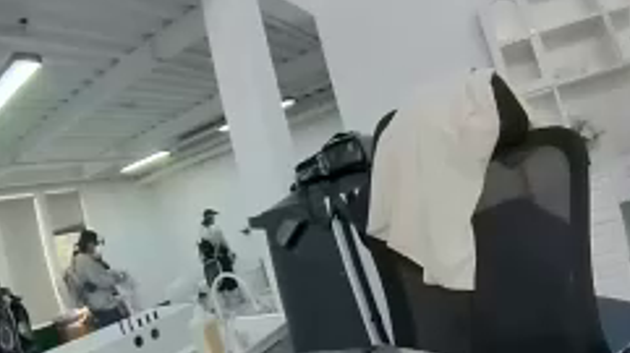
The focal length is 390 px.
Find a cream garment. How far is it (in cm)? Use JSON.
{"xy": [437, 145], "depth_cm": 80.7}
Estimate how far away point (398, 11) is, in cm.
258.4
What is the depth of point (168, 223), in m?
5.632
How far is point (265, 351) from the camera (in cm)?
148.9
